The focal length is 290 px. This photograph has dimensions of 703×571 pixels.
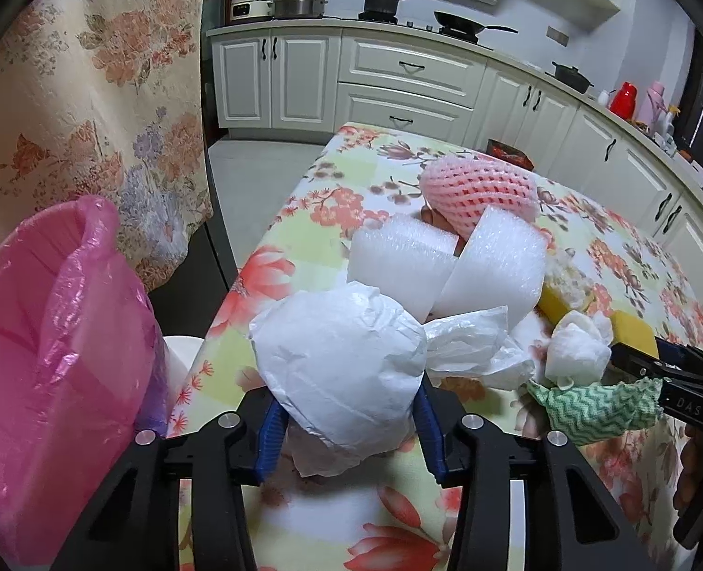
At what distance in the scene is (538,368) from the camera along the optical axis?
16.7 centimetres

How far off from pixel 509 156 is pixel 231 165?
149.1cm

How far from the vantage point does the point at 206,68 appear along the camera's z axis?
1290 mm

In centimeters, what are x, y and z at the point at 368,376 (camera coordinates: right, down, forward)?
(0.6, 3.0, 9.3)

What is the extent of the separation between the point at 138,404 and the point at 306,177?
248mm

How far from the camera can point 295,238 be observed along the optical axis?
0.223m

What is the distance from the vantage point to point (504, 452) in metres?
0.059

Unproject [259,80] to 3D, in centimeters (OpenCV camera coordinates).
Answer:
(-51.4, -115.9, 127.9)

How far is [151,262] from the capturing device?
337mm

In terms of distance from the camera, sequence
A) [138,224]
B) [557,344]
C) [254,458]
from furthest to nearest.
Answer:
[138,224] > [557,344] > [254,458]

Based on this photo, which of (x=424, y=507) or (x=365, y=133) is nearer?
(x=424, y=507)

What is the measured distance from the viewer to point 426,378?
0.104 m

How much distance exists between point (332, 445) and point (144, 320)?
136mm

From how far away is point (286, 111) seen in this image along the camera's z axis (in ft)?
4.701

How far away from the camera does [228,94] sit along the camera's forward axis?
1351mm

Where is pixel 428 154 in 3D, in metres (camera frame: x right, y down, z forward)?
(0.101, -0.174, 0.347)

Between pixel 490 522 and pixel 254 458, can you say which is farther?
pixel 254 458

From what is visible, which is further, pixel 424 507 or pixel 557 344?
pixel 557 344

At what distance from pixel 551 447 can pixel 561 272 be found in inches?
7.19

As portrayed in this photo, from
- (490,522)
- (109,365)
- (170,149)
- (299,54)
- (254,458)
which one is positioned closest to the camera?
(490,522)

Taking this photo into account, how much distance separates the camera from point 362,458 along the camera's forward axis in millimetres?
107

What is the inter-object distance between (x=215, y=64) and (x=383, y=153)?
1638mm

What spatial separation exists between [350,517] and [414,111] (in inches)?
64.42
